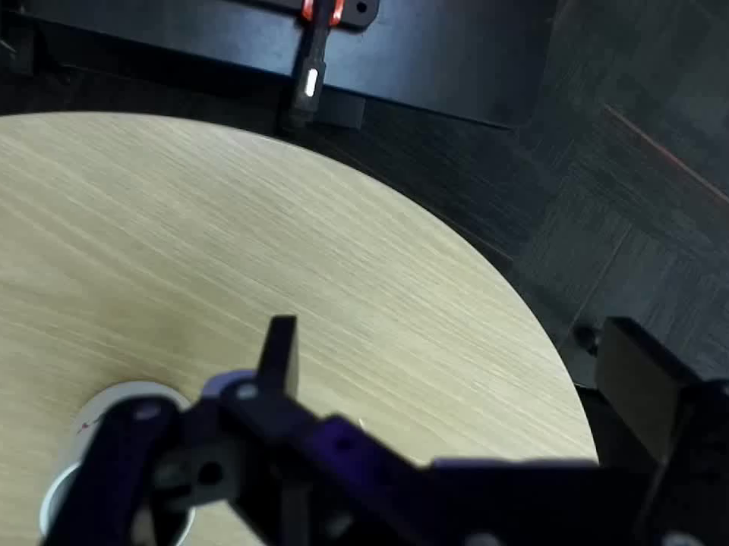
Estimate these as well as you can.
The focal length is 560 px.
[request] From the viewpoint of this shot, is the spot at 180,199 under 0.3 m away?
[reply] no
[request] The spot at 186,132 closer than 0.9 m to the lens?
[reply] yes
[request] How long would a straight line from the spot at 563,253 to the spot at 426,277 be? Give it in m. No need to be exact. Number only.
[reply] 1.09
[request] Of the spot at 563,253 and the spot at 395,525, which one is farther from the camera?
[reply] spot at 563,253
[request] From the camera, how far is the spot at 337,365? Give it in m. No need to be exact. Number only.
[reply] 0.47
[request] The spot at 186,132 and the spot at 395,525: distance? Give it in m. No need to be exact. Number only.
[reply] 0.39
